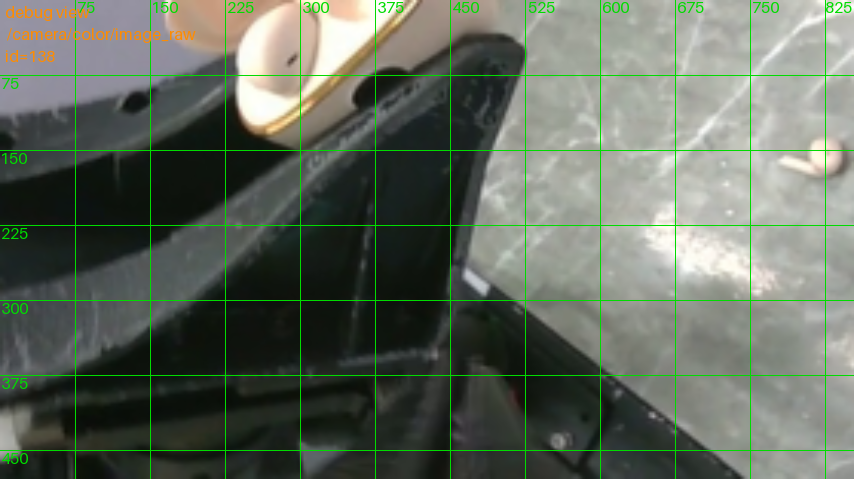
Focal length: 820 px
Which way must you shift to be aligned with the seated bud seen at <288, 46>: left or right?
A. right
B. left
B
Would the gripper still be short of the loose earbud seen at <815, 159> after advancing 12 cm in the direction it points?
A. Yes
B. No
A
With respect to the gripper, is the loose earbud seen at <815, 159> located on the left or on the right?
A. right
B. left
A
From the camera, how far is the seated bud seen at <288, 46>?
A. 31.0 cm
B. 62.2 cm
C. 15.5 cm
C
